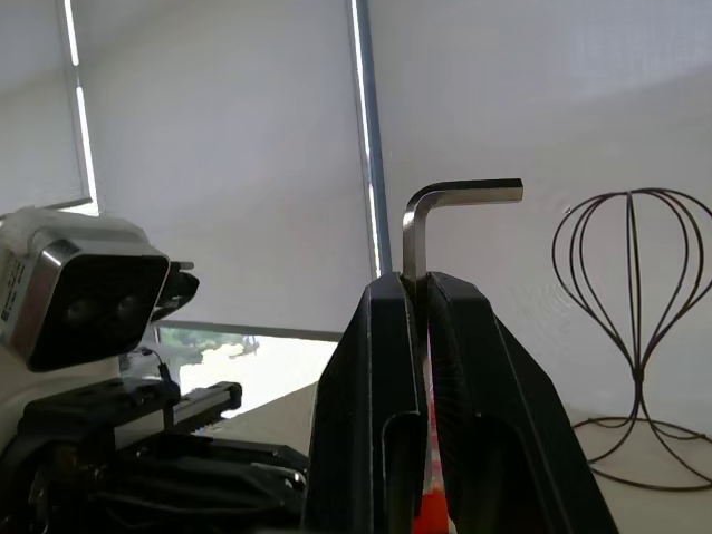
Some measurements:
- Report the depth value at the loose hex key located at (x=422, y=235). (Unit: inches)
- roughly 3.8 inches
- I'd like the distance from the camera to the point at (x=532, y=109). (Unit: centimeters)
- roughly 60.7 centimeters
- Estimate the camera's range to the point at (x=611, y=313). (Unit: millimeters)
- roughly 537 millimeters
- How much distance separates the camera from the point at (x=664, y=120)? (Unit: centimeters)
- roughly 50.2 centimeters
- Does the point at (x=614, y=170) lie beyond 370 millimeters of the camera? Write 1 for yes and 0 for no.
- 1
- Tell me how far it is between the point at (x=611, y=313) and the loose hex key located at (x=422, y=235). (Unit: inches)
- roughly 21.0 inches
